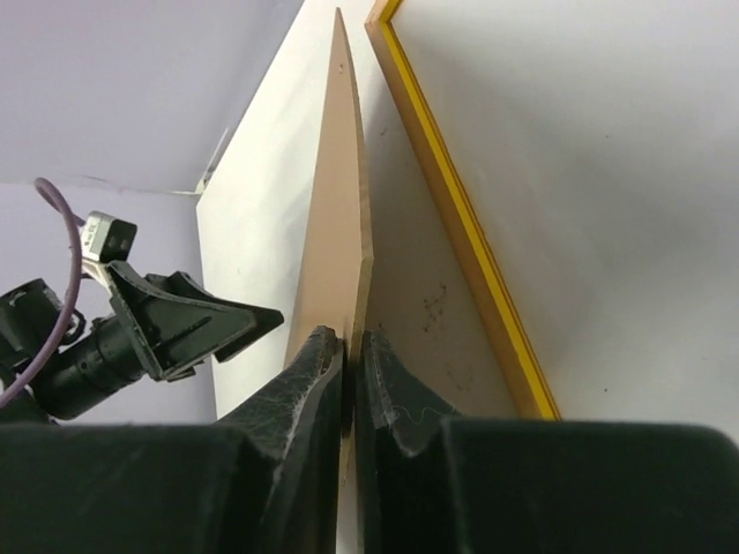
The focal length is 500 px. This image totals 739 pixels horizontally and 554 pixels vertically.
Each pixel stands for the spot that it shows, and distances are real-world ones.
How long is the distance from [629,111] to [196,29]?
514 millimetres

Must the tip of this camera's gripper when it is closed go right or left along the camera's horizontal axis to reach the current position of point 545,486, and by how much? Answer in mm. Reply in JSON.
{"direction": "right", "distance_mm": 17}

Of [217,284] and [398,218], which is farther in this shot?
[217,284]

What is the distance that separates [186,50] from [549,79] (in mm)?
492

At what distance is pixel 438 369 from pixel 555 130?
16.4 cm

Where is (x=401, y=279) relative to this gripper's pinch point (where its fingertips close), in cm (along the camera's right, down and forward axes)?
(2.9, -1.6, 21.8)

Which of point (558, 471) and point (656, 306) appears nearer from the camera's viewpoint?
point (558, 471)

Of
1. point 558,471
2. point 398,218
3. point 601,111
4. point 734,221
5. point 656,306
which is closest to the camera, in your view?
point 558,471

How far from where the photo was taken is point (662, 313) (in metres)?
0.21

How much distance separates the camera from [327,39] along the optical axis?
1.526 ft

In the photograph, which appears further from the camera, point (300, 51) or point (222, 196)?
point (222, 196)

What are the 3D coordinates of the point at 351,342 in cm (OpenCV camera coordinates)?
(-0.5, 1.7, 13.1)

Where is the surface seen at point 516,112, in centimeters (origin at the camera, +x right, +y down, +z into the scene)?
(8.0, -9.0, 27.4)

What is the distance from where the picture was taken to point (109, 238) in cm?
42.5

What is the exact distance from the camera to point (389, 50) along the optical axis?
358 mm

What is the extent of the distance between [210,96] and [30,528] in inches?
28.87

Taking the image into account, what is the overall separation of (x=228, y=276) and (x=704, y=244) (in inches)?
25.87

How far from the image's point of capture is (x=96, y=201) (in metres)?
0.84

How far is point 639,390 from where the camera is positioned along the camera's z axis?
0.711 feet

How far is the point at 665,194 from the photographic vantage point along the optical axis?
20.7 centimetres

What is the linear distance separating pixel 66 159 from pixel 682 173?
0.83 m

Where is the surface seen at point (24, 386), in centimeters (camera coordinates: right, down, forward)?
(-28.1, 8.9, 39.9)

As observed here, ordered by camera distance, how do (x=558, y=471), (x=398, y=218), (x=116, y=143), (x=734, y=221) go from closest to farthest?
(x=558, y=471) < (x=734, y=221) < (x=398, y=218) < (x=116, y=143)

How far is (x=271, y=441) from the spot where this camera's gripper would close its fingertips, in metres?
0.08

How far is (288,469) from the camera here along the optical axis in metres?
0.05

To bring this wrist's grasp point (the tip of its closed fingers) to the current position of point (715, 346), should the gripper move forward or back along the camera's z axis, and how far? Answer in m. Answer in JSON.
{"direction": "forward", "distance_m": 0.042}

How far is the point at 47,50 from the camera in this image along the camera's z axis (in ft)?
1.81
